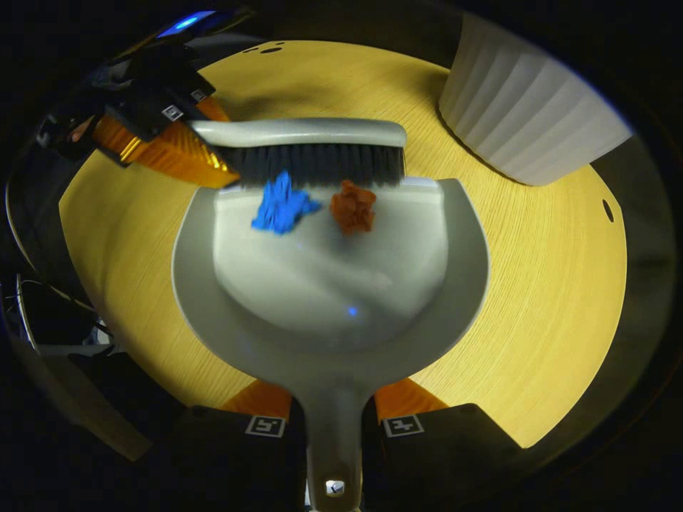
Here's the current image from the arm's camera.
### Tell me if the spot at column 149, row 221 is farther away than the spot at column 346, row 412.
Yes.

### What is the Euclidean distance between the spot at column 490, row 224 and the spot at column 400, row 425? Reply in plain English.
0.218 metres

### The spot at column 144, row 337 is how far from the spot at column 277, row 203? Reply in plain English.
It comes to 0.223 metres.

### What is the Euclidean distance between the spot at column 346, row 412 and the spot at column 149, row 221? Reply in plain English.
It comes to 0.286 metres.

### What's the depth to the spot at column 399, row 299? Reply in plain English.
That's 0.157 metres.

### How far from the camera would you say the spot at column 144, row 337 is? Reply in plain English.
Its depth is about 0.165 metres.

